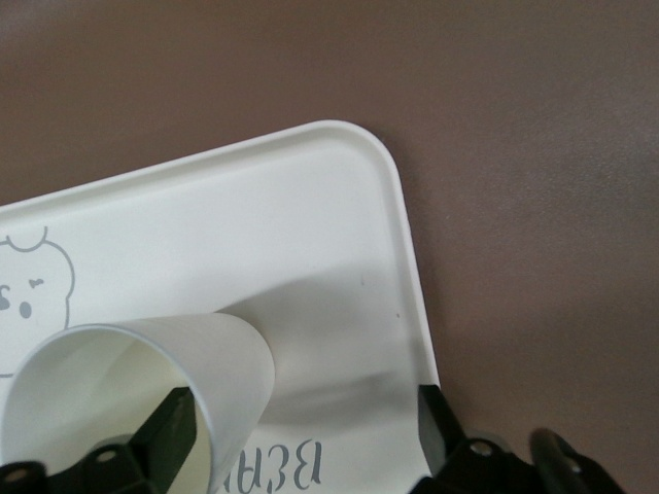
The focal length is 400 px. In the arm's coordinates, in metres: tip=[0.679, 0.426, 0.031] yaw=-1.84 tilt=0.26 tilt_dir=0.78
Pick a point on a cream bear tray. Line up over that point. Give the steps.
Cream bear tray: at (278, 231)
Spot straight below the gripper: (317, 379)
Gap right in the picture ≈ -0.017 m
Gap up in the picture ≈ 0.068 m
Picture right, in the arm's axes = (cos(yaw), sin(yaw)) = (cos(-1.84), sin(-1.84)) = (-0.266, -0.964)
Picture up, in the arm's axes = (-sin(yaw), cos(yaw)) = (0.964, -0.266)
Move = gap right × picture right + gap up × picture up = -0.017 × (-0.266, -0.964) + 0.068 × (0.964, -0.266) = (0.070, -0.002) m
New position = tip + move = (0.679, 0.426) + (0.070, -0.002) = (0.749, 0.424) m
Distance to move = √(0.070² + (-0.002)²) = 0.070 m
Lined up to begin with (within 0.02 m)? 0.070 ≥ 0.02, so no
